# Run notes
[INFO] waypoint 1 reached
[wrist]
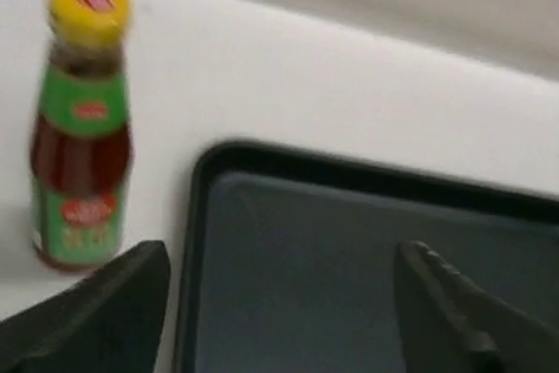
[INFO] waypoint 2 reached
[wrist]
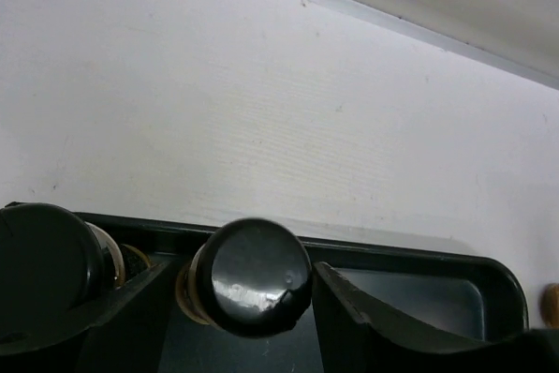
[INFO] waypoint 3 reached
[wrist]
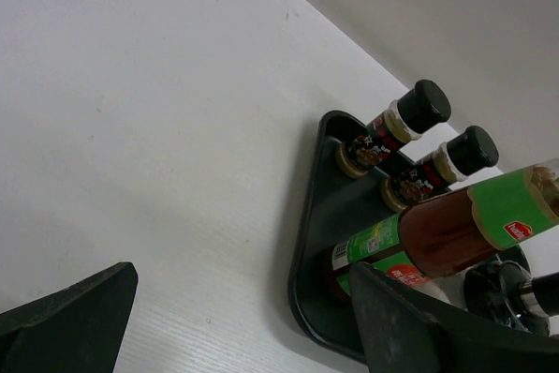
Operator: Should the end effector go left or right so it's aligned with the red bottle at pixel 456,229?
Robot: Right
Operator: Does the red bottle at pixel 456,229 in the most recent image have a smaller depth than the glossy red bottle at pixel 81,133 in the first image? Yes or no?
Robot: Yes
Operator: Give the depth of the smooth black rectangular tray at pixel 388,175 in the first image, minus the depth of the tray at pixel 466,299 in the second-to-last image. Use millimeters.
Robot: 214 mm
